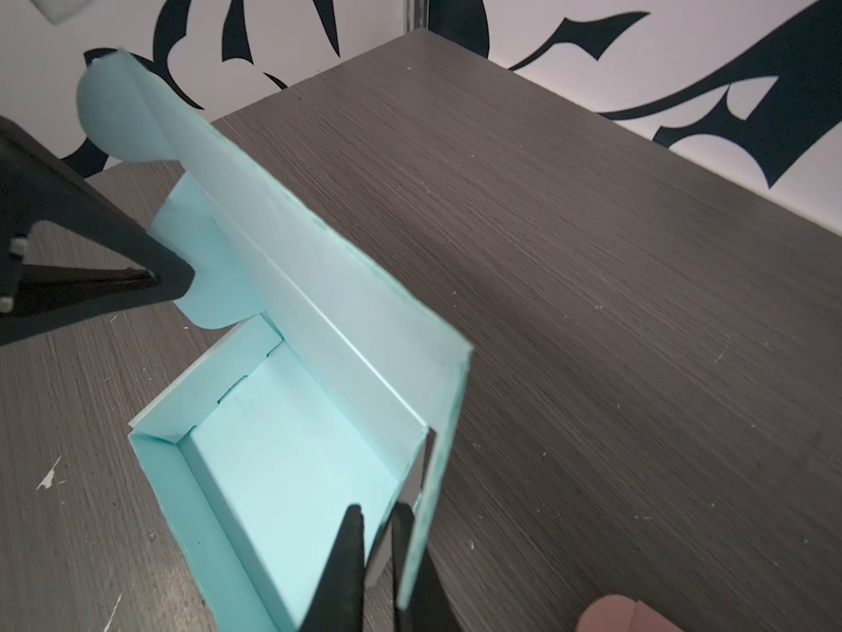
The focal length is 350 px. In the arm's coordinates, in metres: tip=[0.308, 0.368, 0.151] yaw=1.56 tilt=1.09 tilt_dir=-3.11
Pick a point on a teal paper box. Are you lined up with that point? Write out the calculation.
Teal paper box: at (290, 454)
Spot straight below the gripper: (394, 557)
Gap right in the image ≈ -0.067 m
Gap up in the image ≈ 0.055 m
Image right, in the arm's axes = (cos(yaw), sin(yaw)) = (cos(1.56), sin(1.56)) = (0.011, 1.000)
Image up, in the arm's axes = (-sin(yaw), cos(yaw)) = (-1.000, 0.011)
Move = gap right · image right + gap up · image up = -0.067 · (0.011, 1.000) + 0.055 · (-1.000, 0.011) = (-0.056, -0.066) m
Target = tip + move = (0.308, 0.368) + (-0.056, -0.066) = (0.252, 0.302) m
Length of the move = √((-0.056)² + (-0.066)²) = 0.087 m
Lined up (within 0.02 m)? 0.087 ≥ 0.02, so no
